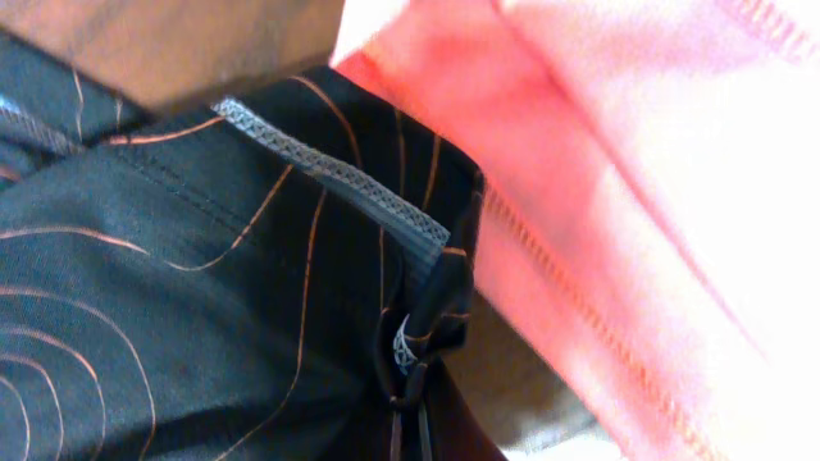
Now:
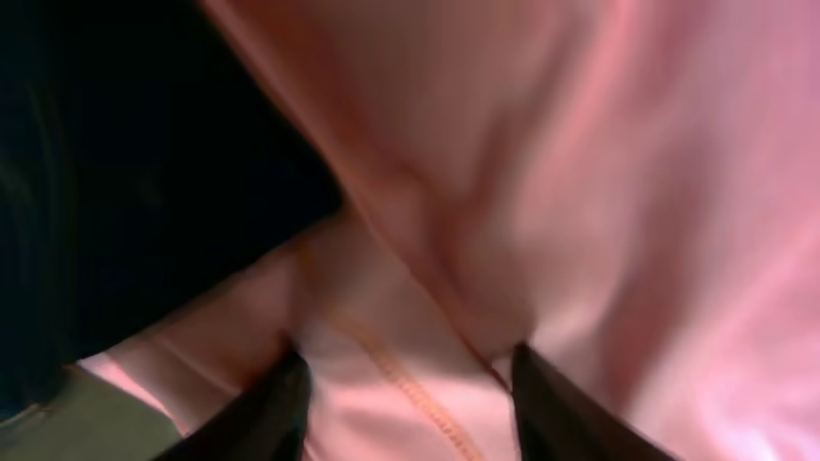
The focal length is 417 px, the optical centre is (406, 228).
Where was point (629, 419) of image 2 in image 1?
out of view
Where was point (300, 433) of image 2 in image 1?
on the gripper
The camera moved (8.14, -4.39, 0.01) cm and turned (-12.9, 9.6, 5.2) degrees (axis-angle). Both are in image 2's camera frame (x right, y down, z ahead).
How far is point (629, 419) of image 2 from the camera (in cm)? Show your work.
Same point in image 1: out of view, so can't triangulate
Depth ≈ 10.6 cm
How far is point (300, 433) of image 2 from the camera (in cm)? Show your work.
Same point in image 1: it moves with the camera, so can't triangulate
Depth ≈ 8.7 cm
